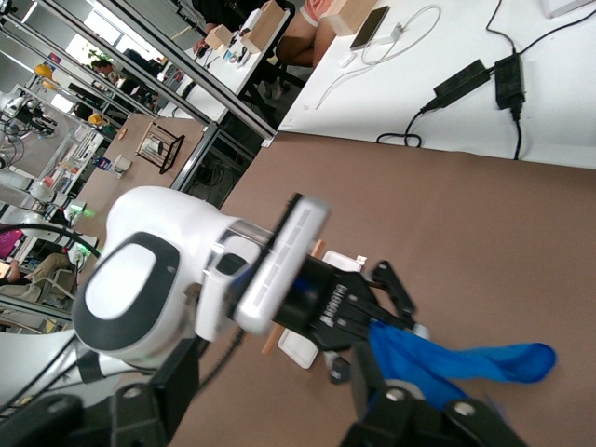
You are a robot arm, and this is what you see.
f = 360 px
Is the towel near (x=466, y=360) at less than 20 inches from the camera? yes
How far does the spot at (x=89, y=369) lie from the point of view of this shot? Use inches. ~14.7 inches
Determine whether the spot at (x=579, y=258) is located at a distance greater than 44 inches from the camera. no
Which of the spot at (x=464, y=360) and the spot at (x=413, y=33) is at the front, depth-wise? the spot at (x=464, y=360)
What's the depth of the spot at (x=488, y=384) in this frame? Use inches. ~19.7 inches
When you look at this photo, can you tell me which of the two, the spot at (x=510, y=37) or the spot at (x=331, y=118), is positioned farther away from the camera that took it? the spot at (x=331, y=118)
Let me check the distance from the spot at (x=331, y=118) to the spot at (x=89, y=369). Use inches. ~36.2 inches
